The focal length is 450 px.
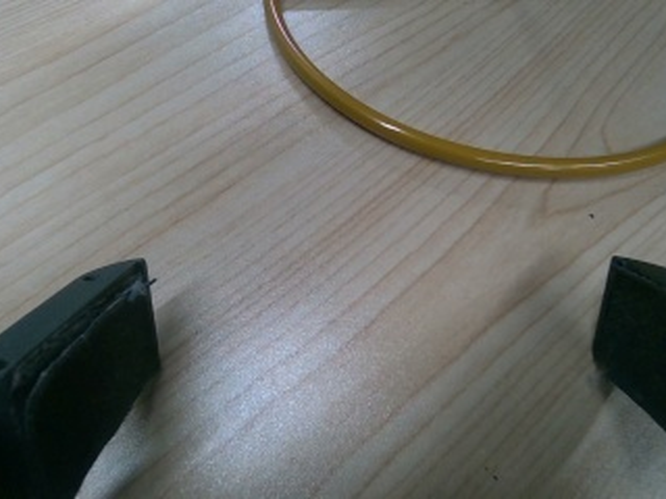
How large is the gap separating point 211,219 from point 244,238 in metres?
0.010

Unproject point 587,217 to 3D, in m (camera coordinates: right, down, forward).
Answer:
(0.064, -0.008, 0.113)

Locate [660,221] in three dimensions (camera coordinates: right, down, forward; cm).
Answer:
(8.2, -0.7, 11.3)

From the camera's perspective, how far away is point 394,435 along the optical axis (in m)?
0.091

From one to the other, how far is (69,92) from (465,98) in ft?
0.376

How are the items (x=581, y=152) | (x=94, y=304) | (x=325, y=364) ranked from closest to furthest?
(x=94, y=304), (x=325, y=364), (x=581, y=152)

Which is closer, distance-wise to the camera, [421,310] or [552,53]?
[421,310]

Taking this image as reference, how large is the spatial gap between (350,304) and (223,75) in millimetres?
79

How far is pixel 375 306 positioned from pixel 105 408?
5.7 cm

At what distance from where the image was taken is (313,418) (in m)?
0.092

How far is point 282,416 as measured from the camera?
3.63 inches

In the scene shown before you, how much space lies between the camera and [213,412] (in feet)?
0.302

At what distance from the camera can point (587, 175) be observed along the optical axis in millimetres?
116

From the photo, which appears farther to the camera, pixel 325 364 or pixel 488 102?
pixel 488 102

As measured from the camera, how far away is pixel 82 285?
0.073m

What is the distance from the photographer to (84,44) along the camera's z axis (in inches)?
5.44

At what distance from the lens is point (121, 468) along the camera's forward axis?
0.254 ft

